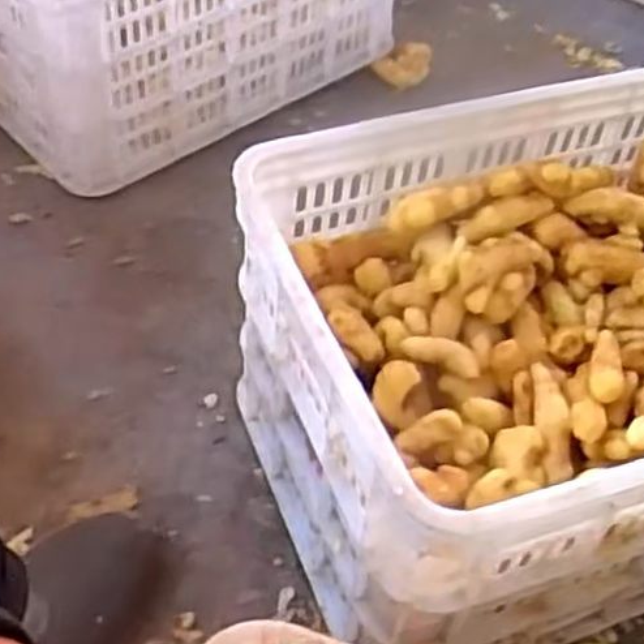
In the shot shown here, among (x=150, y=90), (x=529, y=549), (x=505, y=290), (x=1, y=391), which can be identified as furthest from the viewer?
(x=150, y=90)

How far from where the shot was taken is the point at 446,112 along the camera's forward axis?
77.4 cm

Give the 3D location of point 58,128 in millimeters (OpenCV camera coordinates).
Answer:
(-300, -220, 1056)

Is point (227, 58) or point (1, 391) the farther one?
point (227, 58)

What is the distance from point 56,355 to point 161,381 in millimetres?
109

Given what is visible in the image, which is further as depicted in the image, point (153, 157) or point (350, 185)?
point (153, 157)

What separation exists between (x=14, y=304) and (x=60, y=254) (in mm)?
85

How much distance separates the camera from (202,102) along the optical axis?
1.119m

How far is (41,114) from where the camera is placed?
1065 millimetres

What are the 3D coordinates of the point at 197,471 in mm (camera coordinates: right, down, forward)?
(-116, 137, 881)

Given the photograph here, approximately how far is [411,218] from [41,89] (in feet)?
1.572

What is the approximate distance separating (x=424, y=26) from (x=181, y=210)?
521 millimetres

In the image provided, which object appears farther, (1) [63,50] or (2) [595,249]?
(1) [63,50]

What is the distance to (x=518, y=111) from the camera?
31.71 inches

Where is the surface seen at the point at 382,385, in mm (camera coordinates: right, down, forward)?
(47, 48, 735)

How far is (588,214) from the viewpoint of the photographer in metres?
0.835

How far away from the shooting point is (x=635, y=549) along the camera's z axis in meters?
0.667

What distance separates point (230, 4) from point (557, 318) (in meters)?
0.522

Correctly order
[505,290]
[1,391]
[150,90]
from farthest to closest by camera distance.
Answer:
[150,90] > [1,391] > [505,290]

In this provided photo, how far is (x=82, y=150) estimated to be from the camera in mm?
1051

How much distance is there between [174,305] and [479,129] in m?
0.377

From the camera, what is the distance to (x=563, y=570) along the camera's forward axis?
63.9 cm

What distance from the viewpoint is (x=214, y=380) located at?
36.59 inches
